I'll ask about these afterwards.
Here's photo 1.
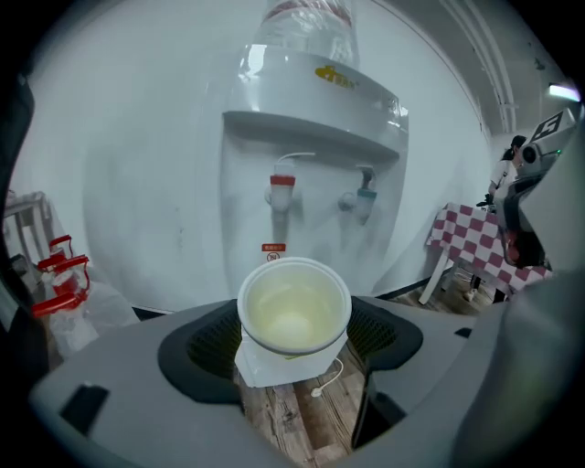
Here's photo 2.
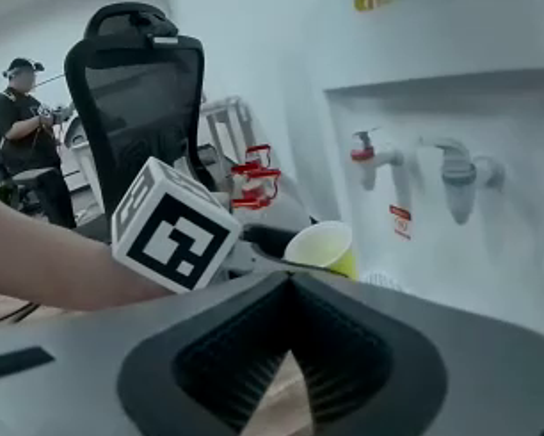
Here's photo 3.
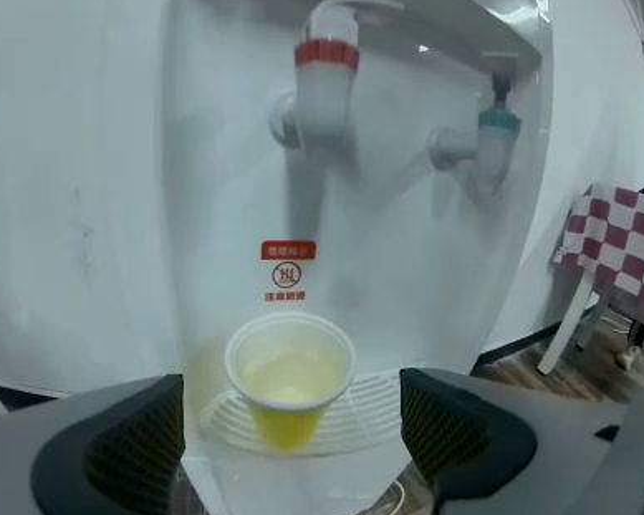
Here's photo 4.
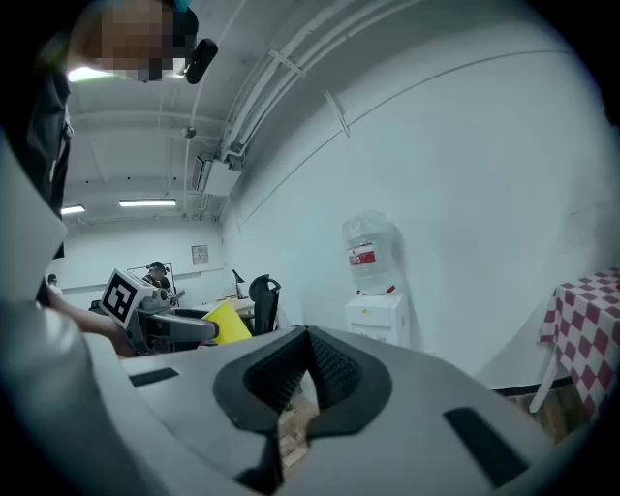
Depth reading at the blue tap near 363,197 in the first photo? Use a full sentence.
The picture puts the blue tap near 363,197 in the first photo at a depth of 15.4 cm.
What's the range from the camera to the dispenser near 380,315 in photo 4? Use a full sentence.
The z-distance from the camera to the dispenser near 380,315 in photo 4 is 63.9 cm.
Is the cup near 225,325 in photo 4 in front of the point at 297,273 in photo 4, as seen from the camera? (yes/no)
Yes
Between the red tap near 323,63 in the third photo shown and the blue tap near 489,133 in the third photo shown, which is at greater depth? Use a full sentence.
Between the blue tap near 489,133 in the third photo shown and the red tap near 323,63 in the third photo shown, the one that lies farther from the camera is the blue tap.
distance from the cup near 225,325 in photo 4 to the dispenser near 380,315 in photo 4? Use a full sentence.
A string stretched from the cup near 225,325 in photo 4 to the dispenser near 380,315 in photo 4 would measure 68.2 cm.
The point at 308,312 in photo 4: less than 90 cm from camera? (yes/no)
No
